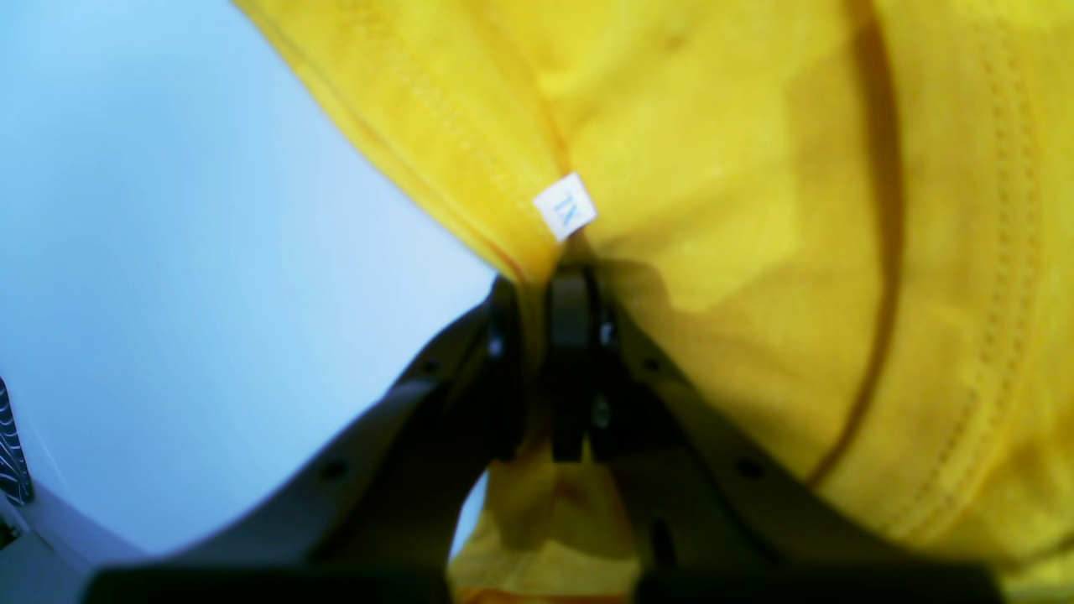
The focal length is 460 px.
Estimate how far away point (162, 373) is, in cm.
20.1
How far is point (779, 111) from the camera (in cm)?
9.7
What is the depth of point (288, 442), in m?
0.192
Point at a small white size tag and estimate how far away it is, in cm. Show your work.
Position in the image: (566, 206)
Edge pixels: (545, 221), (588, 193)
Size in the image = √((588 - 545)² + (221 - 193)²) = 51 px
Actual size ≈ 1.2 cm
Distance = focal length · actual size / size in the image = 460 · 1.2 / 51 = 10.8 cm
